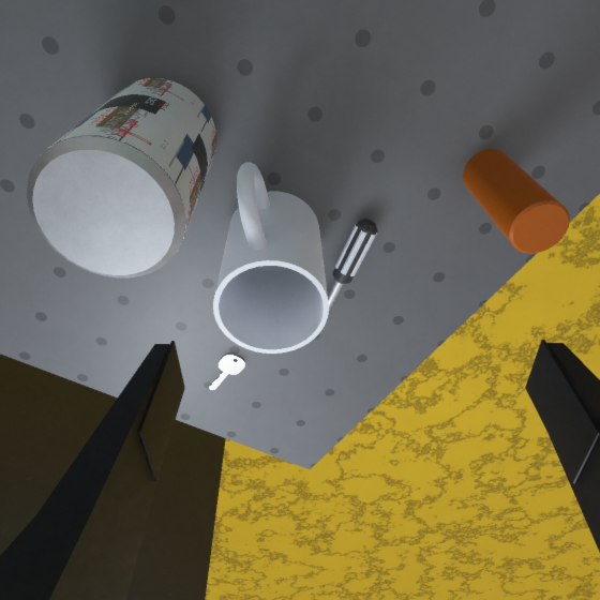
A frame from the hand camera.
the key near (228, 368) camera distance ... 41.6 cm.
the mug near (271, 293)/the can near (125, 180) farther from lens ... The mug.
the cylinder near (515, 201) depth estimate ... 25.5 cm.
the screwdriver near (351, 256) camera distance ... 33.9 cm.
